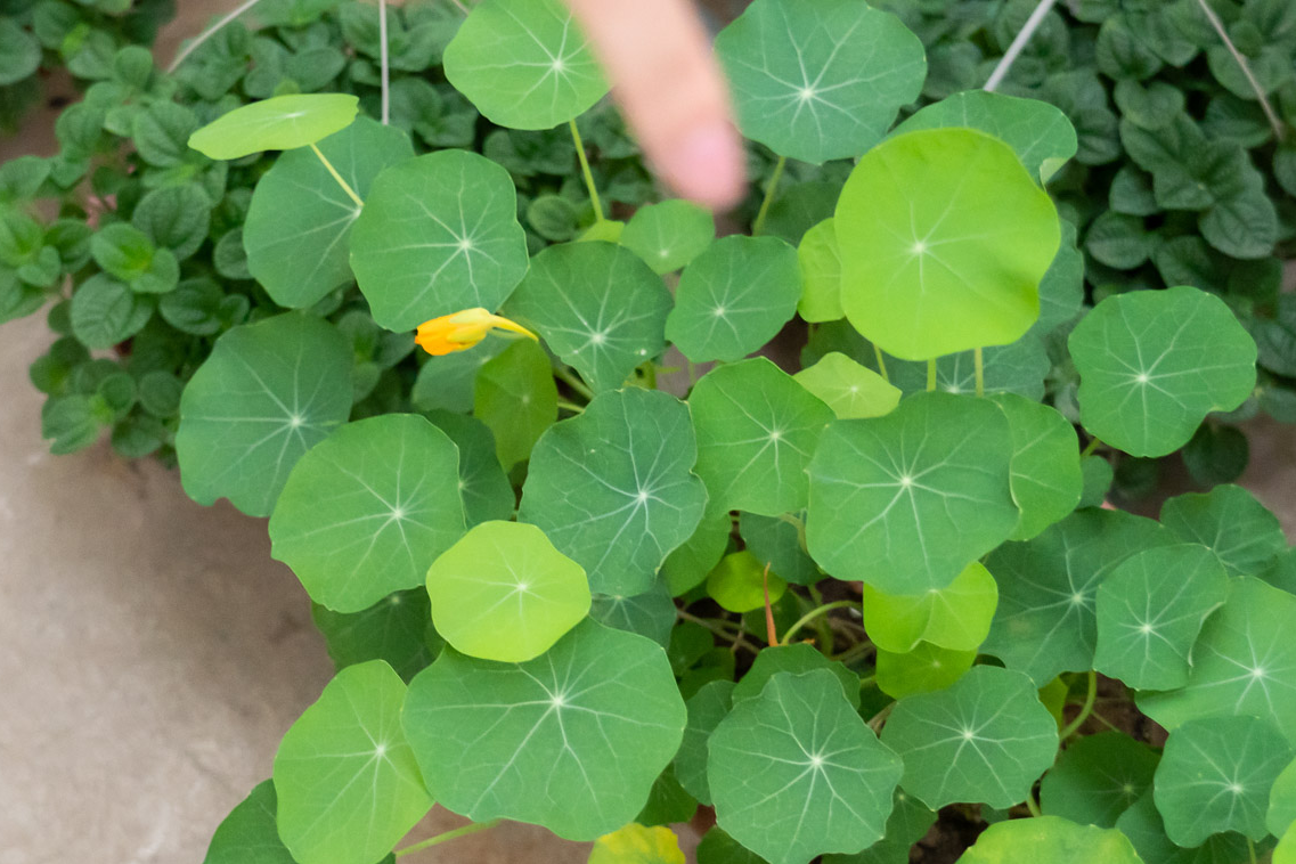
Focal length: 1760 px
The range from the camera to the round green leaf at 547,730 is 59.2 cm.
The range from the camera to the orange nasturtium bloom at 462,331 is 58.5 cm.
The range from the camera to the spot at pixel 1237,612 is 60.9 cm.
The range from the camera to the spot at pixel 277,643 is 97.9 cm.
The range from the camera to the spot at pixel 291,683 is 97.3 cm.
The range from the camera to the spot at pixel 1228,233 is 81.6 cm.
